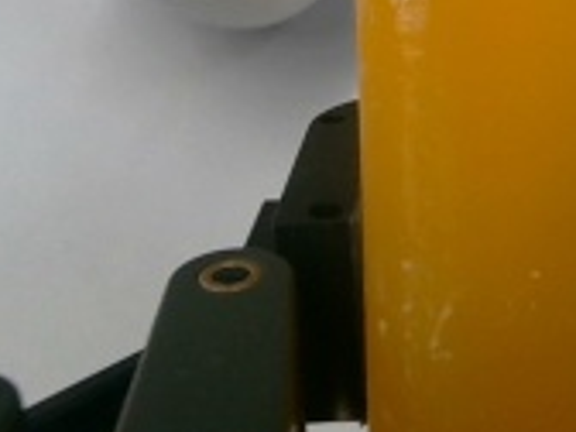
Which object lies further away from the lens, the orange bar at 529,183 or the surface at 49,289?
surface at 49,289
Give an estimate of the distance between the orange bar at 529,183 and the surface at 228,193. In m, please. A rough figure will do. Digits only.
0.17
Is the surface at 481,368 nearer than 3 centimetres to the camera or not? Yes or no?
No.
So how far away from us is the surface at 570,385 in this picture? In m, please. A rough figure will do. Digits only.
0.07
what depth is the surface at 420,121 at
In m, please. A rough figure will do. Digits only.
0.07
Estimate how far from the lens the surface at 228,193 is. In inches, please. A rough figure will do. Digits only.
9
